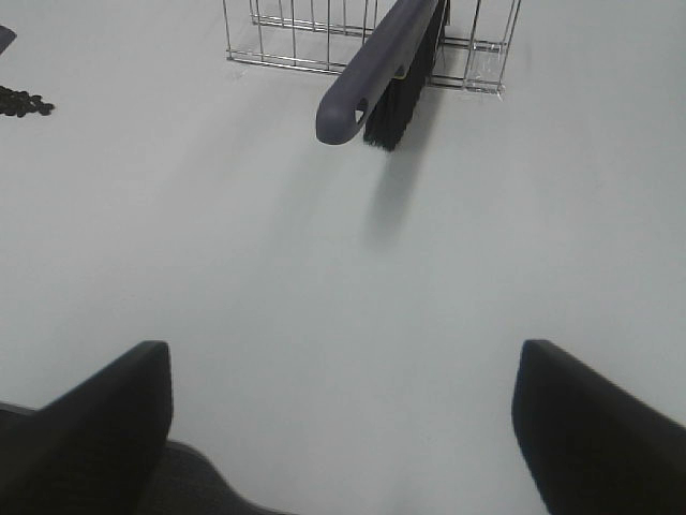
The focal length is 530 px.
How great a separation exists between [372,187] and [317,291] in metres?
0.119

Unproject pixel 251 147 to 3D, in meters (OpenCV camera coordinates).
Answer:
(-0.086, -0.085, 0.502)

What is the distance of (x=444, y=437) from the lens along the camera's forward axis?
1.109ft

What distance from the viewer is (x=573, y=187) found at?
1.573 feet

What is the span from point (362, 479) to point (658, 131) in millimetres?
439

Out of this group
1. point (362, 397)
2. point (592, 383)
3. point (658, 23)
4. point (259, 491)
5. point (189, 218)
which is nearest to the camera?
point (592, 383)

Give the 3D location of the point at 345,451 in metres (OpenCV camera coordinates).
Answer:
(0.001, 0.130, 0.331)

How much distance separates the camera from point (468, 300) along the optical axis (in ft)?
1.315

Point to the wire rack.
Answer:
(312, 32)

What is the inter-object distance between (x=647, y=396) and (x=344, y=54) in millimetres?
445

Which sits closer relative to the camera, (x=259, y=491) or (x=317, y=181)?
(x=259, y=491)

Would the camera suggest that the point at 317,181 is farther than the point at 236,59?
No

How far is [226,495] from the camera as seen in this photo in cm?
31.4

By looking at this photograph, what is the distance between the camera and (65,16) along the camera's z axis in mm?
632

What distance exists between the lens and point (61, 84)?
552 mm

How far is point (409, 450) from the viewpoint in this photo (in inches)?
13.08

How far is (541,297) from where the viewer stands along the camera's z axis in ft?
1.328

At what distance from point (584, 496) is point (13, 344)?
0.386m

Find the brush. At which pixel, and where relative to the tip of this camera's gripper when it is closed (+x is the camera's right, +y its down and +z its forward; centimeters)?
(381, 64), offset (2.5, -14.6, 23.4)
